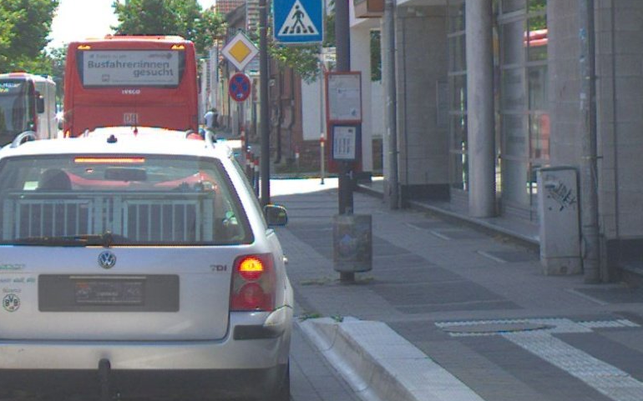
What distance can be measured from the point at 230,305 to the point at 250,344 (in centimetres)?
21

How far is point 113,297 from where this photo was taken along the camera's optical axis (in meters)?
12.8

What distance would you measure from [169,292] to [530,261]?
52.9ft

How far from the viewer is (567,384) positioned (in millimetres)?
14749

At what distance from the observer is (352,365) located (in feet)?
60.5

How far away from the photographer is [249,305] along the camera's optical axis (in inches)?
508

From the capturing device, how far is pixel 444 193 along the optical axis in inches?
1776

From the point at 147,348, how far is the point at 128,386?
201 millimetres

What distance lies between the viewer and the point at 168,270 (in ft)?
42.1

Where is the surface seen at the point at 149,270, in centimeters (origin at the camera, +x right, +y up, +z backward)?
(-78, -31, -1284)

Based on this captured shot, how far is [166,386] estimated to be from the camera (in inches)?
504

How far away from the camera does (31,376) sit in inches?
504

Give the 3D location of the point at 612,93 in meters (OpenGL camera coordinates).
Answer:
(2.53, 0.93, -24.99)

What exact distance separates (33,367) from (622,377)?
3.76 meters

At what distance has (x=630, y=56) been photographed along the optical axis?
2504 cm

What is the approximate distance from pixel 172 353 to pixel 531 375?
3107mm

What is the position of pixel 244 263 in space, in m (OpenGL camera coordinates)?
(-0.35, -0.28, -12.95)
